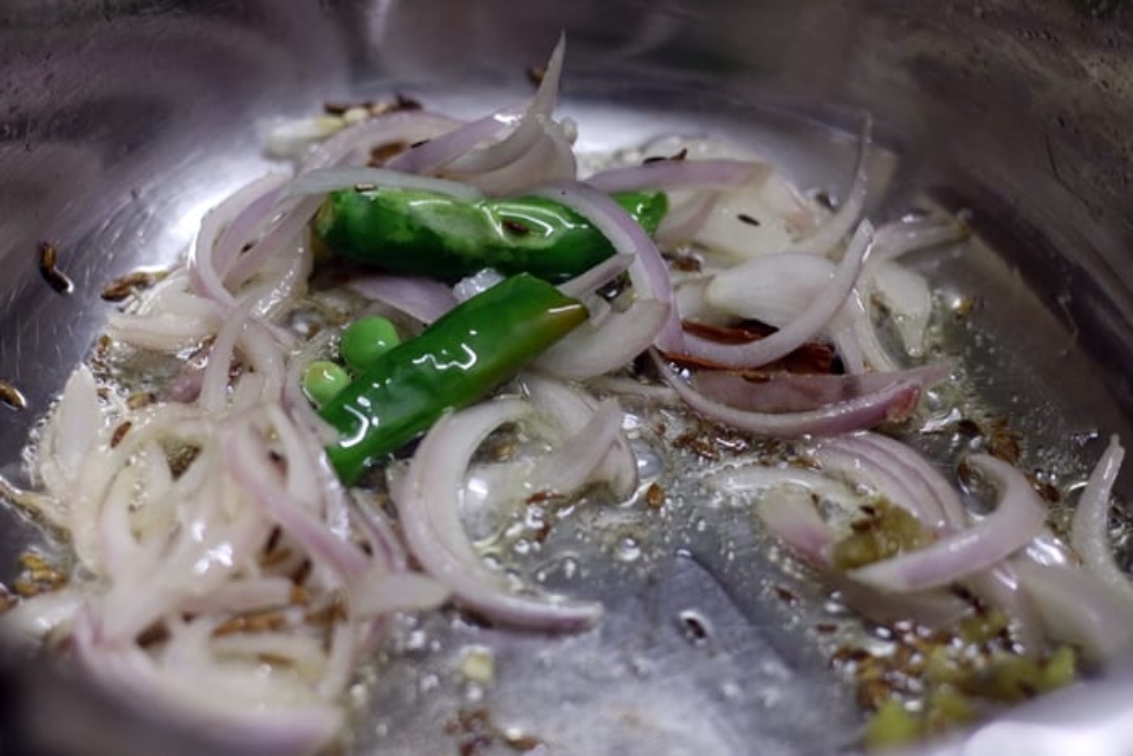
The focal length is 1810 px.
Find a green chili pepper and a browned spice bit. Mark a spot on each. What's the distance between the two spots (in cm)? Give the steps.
Green chili pepper: at (470, 232), depth ≈ 27.7 cm
Browned spice bit: at (755, 334), depth ≈ 27.9 cm
Offset in the image plane ≈ 4.7 cm
Depth offset = 27.9 − 27.7 = 0.2 cm
Distance = √(offset in the image plane² + depth offset²) = √(4.7² + 0.2²) = 4.7 cm
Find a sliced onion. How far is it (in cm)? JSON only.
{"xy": [803, 421], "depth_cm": 26.5}
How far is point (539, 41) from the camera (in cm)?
33.3
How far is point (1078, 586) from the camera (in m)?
0.246
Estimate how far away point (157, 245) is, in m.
0.301
